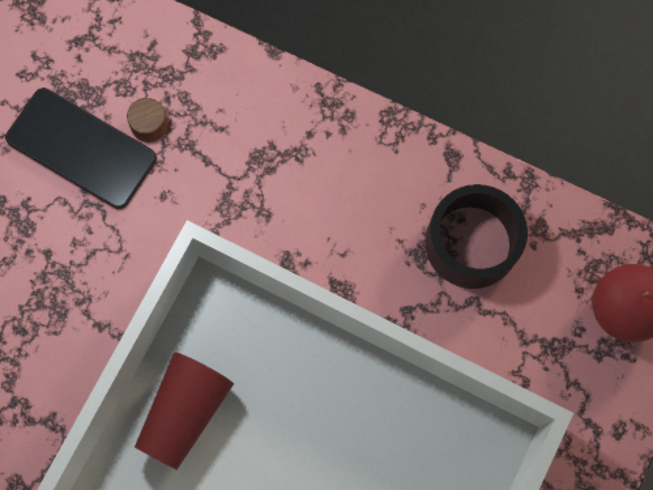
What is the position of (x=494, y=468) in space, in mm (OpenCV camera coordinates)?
(161, 215, 1092)

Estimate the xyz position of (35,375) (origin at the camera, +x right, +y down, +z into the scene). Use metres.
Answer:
(-0.288, 0.129, 1.106)

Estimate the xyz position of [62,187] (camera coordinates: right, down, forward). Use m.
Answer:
(-0.273, -0.059, 1.157)

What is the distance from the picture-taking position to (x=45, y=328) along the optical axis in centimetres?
111.8

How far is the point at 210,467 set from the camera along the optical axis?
1085mm

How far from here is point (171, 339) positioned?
111.6 cm

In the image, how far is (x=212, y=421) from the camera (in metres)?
1.096

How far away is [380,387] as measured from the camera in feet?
3.640

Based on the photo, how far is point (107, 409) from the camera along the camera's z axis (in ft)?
3.497

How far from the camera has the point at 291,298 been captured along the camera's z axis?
110.7 cm

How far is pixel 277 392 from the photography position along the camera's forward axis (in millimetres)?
1105

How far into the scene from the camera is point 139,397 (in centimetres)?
110.0
